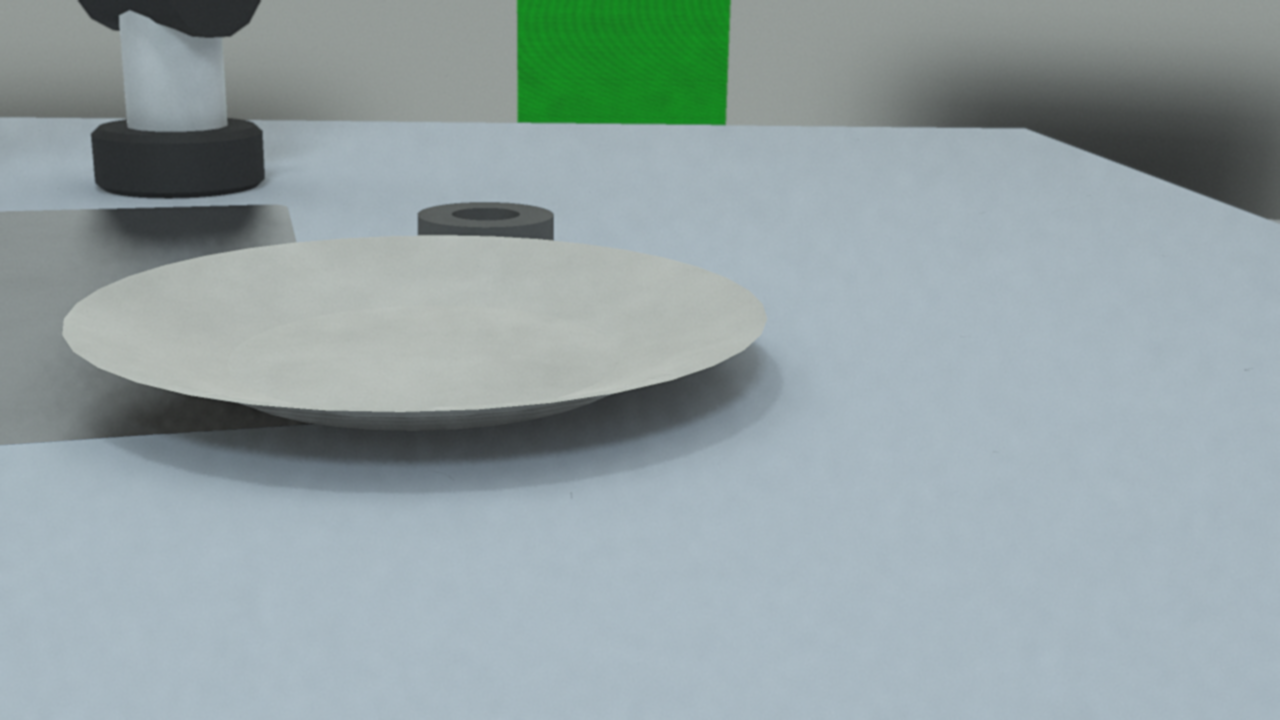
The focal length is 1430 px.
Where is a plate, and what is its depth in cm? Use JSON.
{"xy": [415, 328], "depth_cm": 52.7}
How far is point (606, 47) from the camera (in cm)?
365.2
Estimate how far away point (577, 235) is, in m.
0.72
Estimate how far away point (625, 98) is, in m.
3.69
